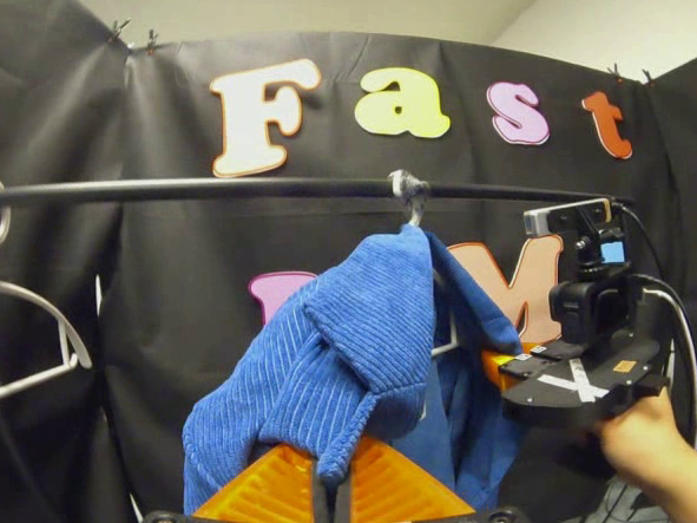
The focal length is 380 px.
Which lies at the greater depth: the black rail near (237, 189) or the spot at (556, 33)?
My answer is the spot at (556, 33).

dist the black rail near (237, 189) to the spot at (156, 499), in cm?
Straight line: 78.7cm.

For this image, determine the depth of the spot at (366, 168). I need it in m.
That's 0.770m.

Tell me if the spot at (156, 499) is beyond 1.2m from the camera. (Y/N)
N

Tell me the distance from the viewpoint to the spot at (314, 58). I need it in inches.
It's 32.1in away.

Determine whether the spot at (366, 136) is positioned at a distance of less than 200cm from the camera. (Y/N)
Y

